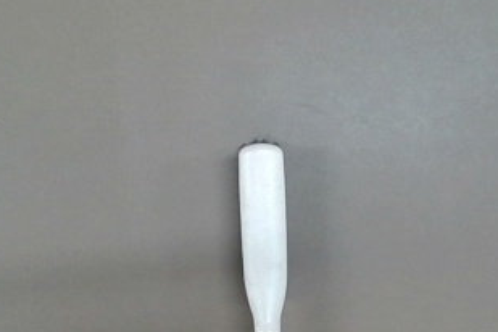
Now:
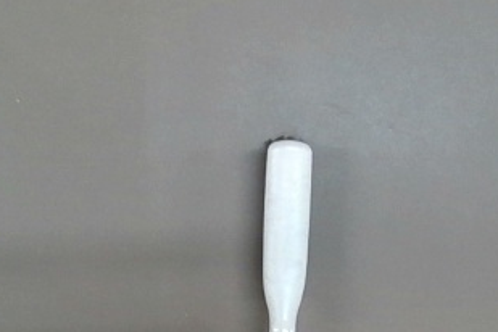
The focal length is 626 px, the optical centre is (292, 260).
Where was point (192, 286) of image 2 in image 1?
[179, 294]
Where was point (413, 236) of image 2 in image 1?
[396, 229]
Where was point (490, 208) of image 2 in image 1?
[472, 196]
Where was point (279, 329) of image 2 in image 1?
out of view
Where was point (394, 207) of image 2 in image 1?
[374, 202]
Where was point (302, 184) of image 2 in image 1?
[276, 186]
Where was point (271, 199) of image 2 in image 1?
[246, 203]
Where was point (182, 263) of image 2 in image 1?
[168, 273]
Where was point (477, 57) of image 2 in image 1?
[447, 45]
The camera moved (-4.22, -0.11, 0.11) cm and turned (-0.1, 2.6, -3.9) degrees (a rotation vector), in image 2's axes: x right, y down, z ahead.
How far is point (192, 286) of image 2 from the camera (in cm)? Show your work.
Same point in image 1: (179, 294)
Lens distortion: small
With the camera's turn undone = (179, 294) rotated by (0.1, -2.6, 3.9) degrees = (147, 284)
Shift in x = 147 − 192 = -45 px
Pixels from centre = 147 − 292 = -145 px
Depth = (focal length × move right − pixels from centre × move ahead) ÷ shift = (626 × (-4.22) − (-145) × 0.11) ÷ (-45) = (-2641.72 − (-15.95)) ÷ (-45) = -2625.77 ÷ (-45) = 58.4 cm
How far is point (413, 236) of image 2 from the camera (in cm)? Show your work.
Same point in image 1: (396, 229)
Lens distortion: small
With the camera's turn undone = (396, 229) rotated by (0.1, -2.6, 3.9) degrees = (369, 234)
Shift in x = 369 − 413 = -44 px
Pixels from centre = 369 − 292 = 77 px
Depth = (focal length × move right − pixels from centre × move ahead) ÷ shift = (626 × (-4.22) − 77 × 0.11) ÷ (-44) = (-2641.72 − 8.47) ÷ (-44) = -2650.19 ÷ (-44) = 60.2 cm
